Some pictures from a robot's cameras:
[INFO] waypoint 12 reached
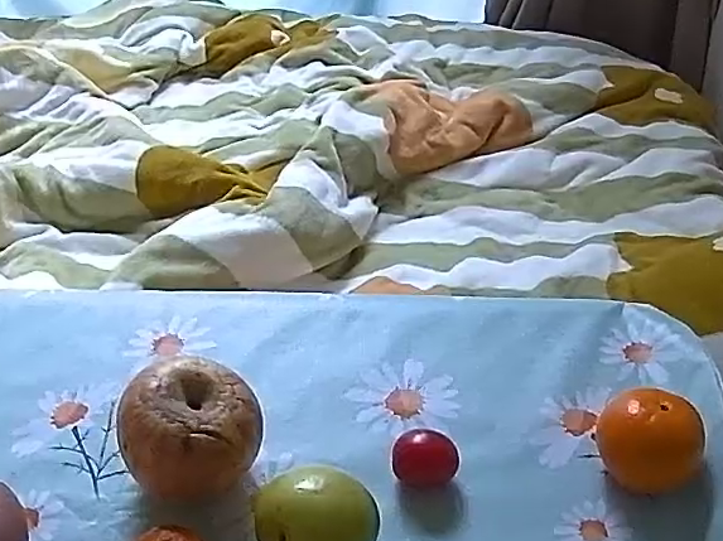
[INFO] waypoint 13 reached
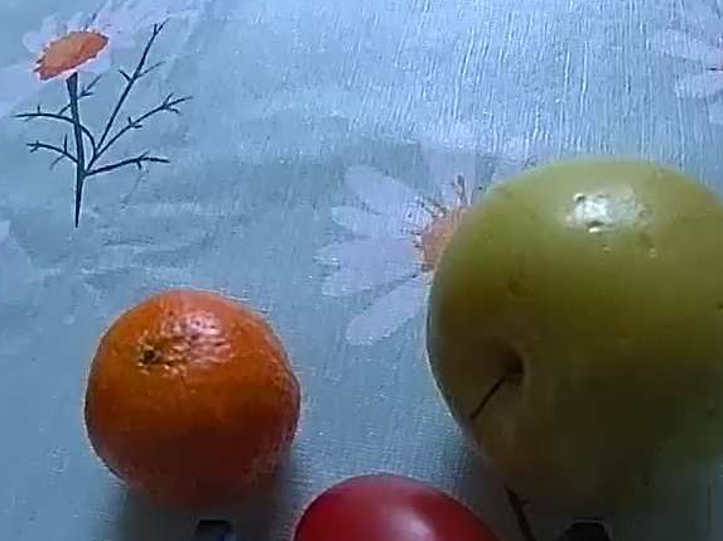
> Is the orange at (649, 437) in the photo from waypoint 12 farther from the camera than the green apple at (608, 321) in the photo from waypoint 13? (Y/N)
Y
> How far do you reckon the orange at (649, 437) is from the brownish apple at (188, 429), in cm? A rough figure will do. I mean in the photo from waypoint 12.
22 centimeters
